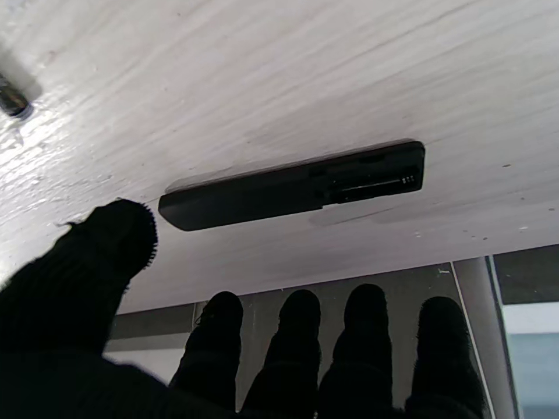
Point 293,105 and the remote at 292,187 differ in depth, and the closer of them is point 293,105.
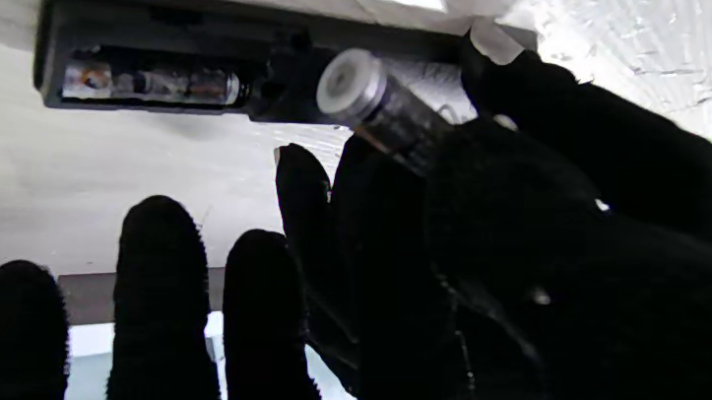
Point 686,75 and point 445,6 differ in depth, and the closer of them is point 445,6.
